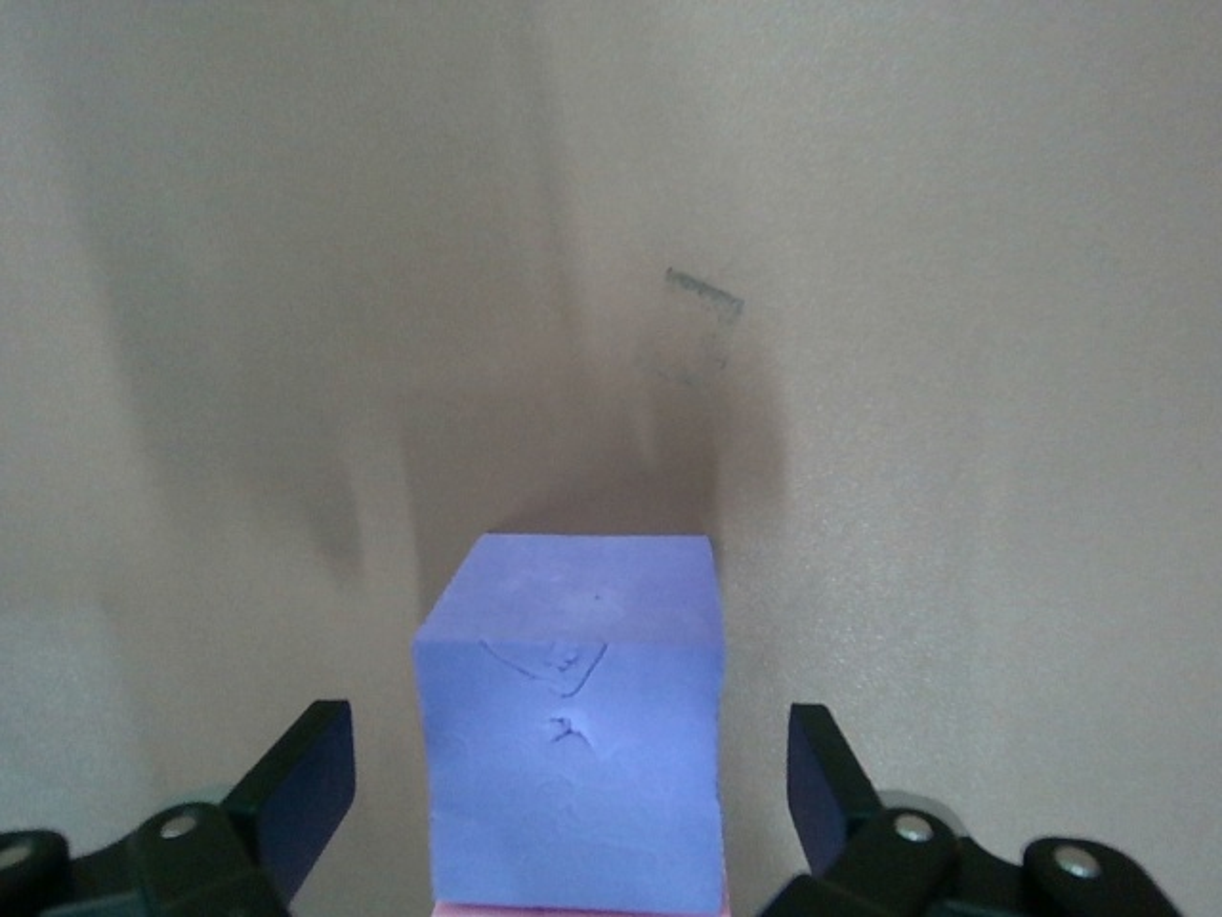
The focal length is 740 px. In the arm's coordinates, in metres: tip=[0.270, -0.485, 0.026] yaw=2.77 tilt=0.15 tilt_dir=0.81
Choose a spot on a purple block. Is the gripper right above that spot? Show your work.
Purple block: pixel (573, 652)
Spot straight below the gripper: (570, 746)
Error right in the picture: about 0.005 m
Error up in the picture: about 0.034 m
Picture right, in the arm's axes = (cos(yaw), sin(yaw)) = (cos(2.77), sin(2.77)) = (-0.932, 0.363)
Picture up, in the arm's axes = (-sin(yaw), cos(yaw)) = (-0.363, -0.932)
Move = error right * picture right + error up * picture up = 0.005 * (-0.932, 0.363) + 0.034 * (-0.363, -0.932) = (-0.017, -0.030) m
New position = tip + move = (0.270, -0.485) + (-0.017, -0.030) = (0.253, -0.515) m
Distance to move = sqrt((-0.017)^2 + (-0.030)^2) = 0.034 m
Lined up (within 0.02 m)? 0.034 >= 0.02, so no
